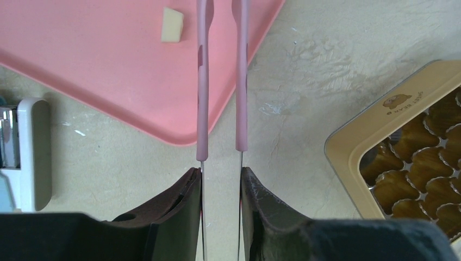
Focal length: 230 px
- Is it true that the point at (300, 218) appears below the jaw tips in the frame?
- Yes.
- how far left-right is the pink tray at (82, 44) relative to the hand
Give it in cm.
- 12.5 centimeters left.
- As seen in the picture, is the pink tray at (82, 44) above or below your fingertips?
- Above.
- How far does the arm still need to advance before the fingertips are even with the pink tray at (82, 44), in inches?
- 4.4 inches.
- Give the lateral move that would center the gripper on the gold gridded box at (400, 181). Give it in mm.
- 192 millimeters right.
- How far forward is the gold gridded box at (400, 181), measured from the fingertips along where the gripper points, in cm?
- 5.1 centimeters.
